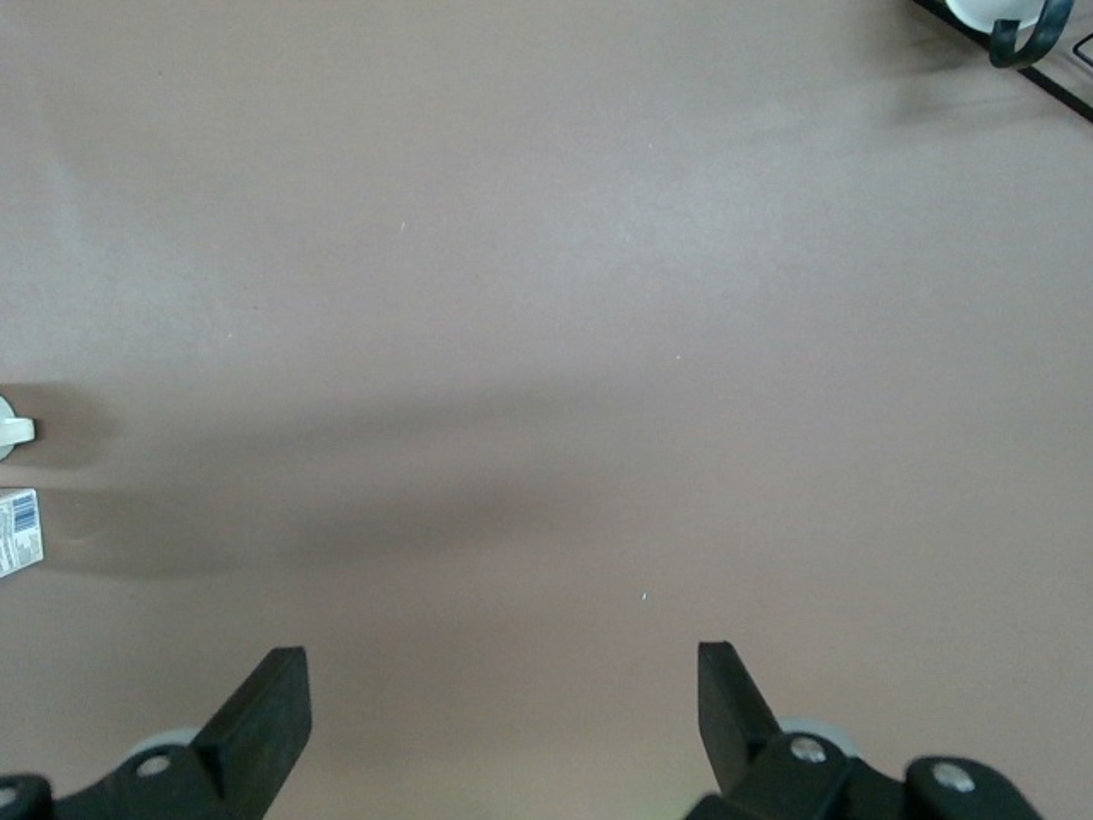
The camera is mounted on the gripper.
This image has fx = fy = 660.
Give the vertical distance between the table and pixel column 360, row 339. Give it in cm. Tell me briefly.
Its height is 0.0 centimeters.
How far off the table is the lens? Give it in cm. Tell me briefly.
The camera is at 58.0 centimeters.
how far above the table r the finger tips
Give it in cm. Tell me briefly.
I'd estimate 43.0 centimeters.
